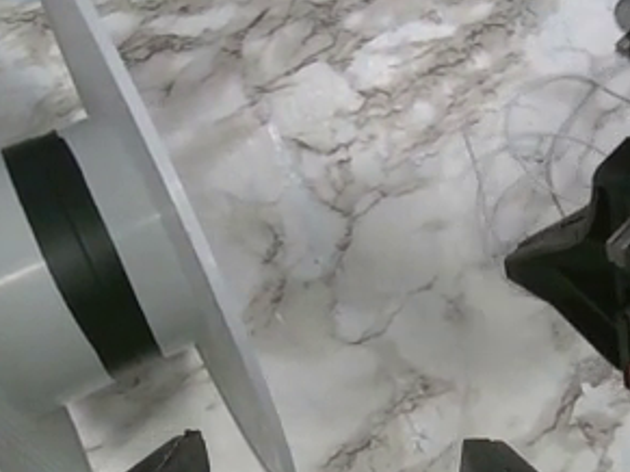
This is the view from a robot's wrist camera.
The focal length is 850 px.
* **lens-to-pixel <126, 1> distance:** 0.393m
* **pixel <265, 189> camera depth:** 0.400m
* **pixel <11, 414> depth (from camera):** 0.232m
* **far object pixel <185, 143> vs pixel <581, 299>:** pixel <185, 143>
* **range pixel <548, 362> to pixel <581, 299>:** 0.097m
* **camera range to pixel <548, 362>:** 0.426m
